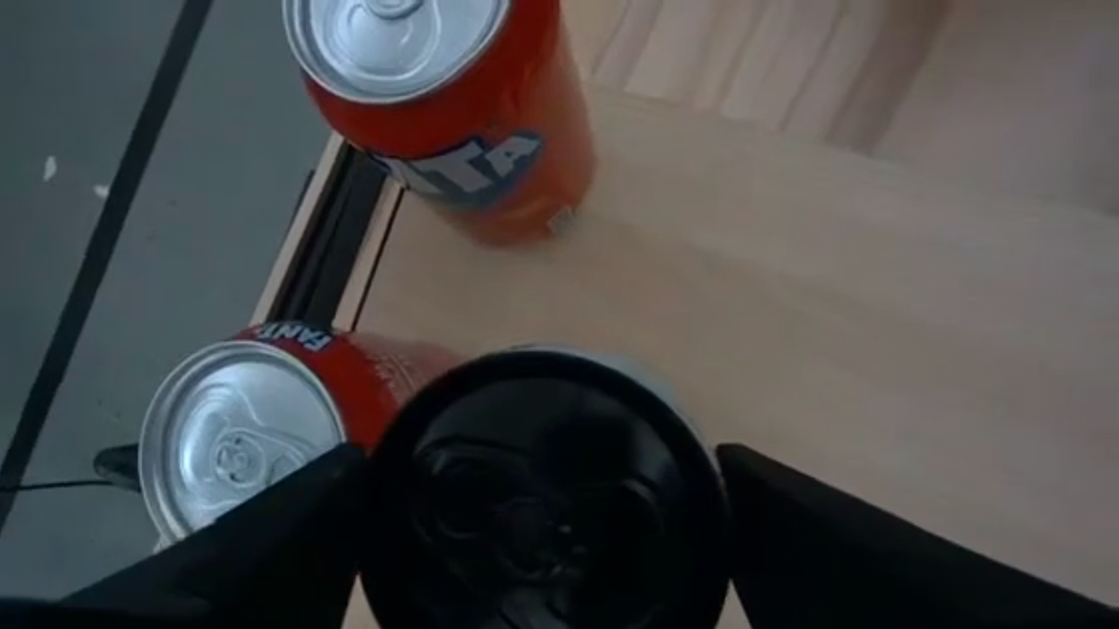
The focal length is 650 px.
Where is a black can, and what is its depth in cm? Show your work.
Pixel: (548, 548)
Edge pixels: (368, 532), (726, 532)
Size in pixels = 726 − 368 = 358 px
Actual size ≈ 5.2 cm
Depth = focal length × actual size ÷ size in pixels = 650 × 5.2 ÷ 358 = 9.4 cm
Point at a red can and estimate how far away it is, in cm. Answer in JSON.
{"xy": [442, 76], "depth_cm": 13.6}
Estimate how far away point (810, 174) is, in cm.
22.1
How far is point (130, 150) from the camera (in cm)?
143.6
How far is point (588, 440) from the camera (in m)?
0.091
